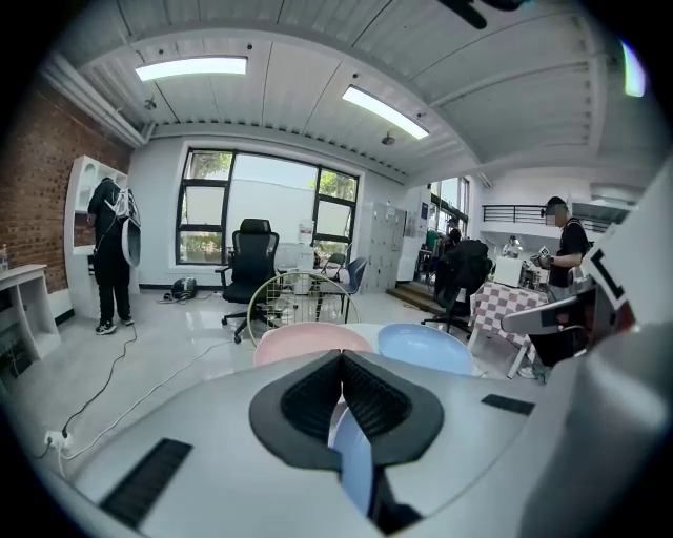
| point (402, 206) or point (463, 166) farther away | Point (402, 206). |
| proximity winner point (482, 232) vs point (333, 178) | Point (333, 178). |
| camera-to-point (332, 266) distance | 2.86 m. |
